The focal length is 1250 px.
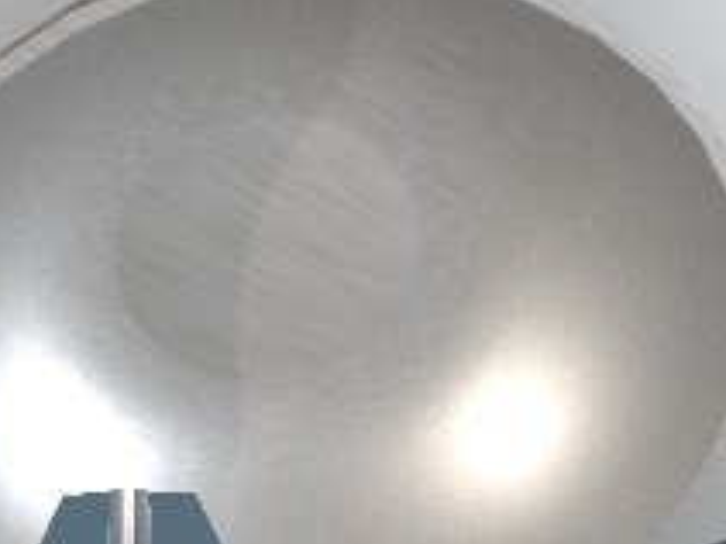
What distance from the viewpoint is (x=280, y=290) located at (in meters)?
0.266

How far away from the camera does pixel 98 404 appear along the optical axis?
26.7cm

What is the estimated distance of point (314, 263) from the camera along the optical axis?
26.4 cm

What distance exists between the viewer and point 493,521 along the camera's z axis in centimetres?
27.5

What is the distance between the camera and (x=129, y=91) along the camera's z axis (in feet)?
0.759

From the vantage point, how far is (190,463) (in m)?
0.277

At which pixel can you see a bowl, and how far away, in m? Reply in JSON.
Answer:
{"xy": [314, 301], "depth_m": 0.269}

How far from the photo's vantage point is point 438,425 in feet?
0.923

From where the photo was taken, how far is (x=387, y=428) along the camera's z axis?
283 mm
